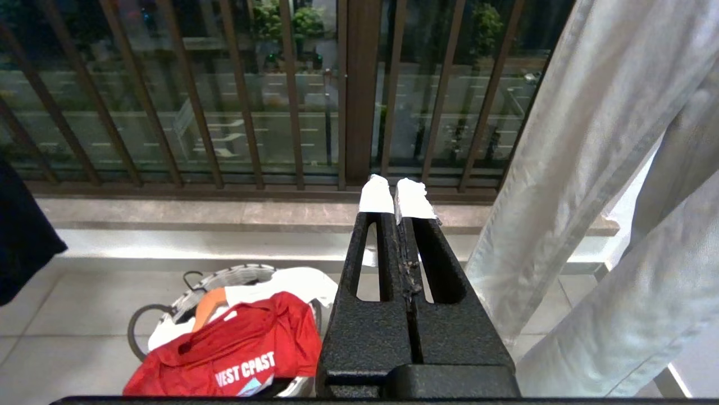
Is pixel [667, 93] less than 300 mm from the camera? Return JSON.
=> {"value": false}
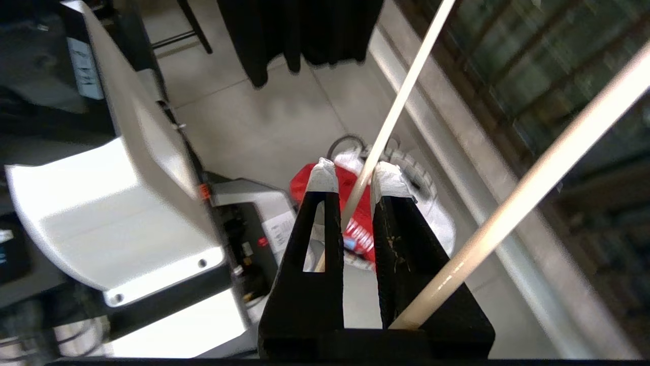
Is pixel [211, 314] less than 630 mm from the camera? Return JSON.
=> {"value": true}
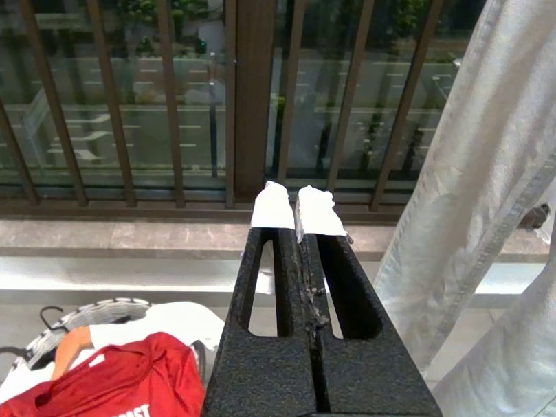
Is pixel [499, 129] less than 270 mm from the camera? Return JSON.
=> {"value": false}
